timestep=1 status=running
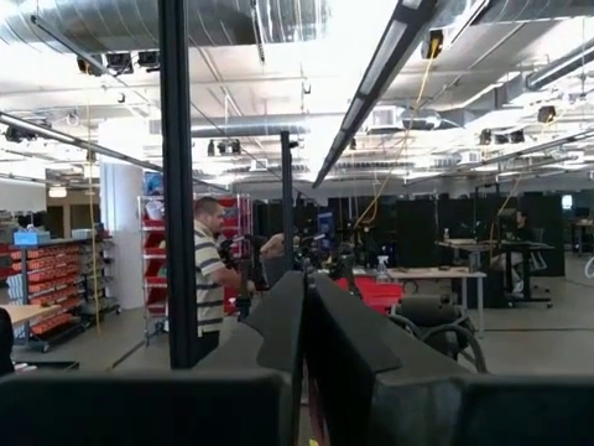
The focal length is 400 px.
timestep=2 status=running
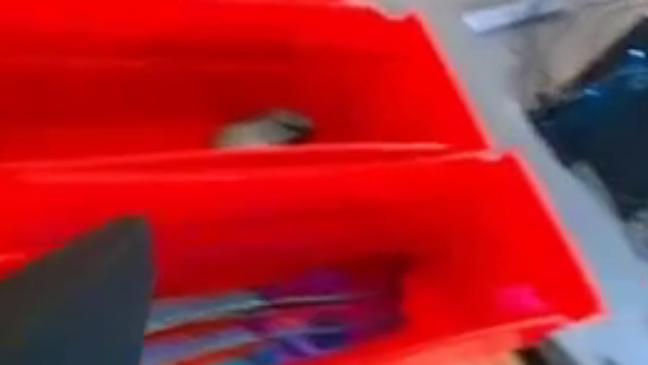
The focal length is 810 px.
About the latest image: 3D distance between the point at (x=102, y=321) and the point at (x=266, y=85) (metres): 0.4
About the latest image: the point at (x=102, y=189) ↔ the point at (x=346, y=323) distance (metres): 0.2
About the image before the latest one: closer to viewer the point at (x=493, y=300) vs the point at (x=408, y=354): point at (x=408, y=354)
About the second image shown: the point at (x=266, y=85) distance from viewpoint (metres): 0.5
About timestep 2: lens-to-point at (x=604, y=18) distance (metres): 2.9
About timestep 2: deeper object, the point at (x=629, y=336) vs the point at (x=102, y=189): point at (x=629, y=336)
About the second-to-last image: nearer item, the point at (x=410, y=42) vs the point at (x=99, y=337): point at (x=410, y=42)
